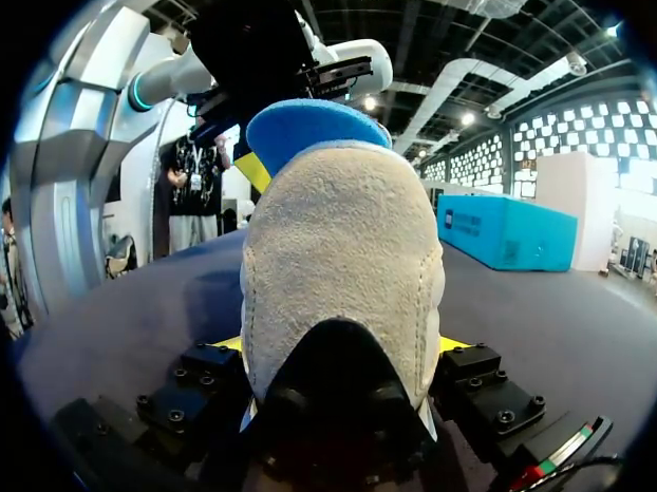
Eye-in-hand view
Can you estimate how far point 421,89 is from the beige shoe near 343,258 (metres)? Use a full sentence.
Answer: The distance of the beige shoe near 343,258 from point 421,89 is about 5.97 meters.
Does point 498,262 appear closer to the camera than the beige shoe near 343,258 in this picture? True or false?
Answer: false
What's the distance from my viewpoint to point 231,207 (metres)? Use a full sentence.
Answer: The depth of point 231,207 is 3.43 meters.
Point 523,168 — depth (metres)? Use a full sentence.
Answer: Measured from the camera, point 523,168 is 4.01 meters away.
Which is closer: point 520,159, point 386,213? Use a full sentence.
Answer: Weighing point 520,159 against point 386,213 for camera distance, the nearer is point 386,213.
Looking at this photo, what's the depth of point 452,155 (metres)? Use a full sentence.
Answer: Point 452,155 appears at a camera distance of 6.12 meters.
